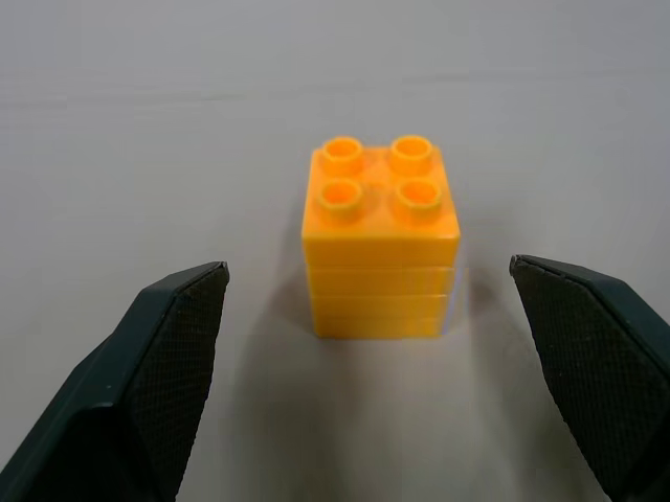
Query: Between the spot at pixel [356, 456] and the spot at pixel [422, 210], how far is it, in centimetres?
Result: 5.5
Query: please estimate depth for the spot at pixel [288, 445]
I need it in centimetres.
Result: 9.1
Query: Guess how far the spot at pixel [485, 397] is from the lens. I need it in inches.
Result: 3.9
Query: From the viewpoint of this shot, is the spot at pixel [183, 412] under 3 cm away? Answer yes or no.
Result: no
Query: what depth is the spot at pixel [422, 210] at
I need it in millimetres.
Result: 82
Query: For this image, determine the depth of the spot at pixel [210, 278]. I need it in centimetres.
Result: 8.6
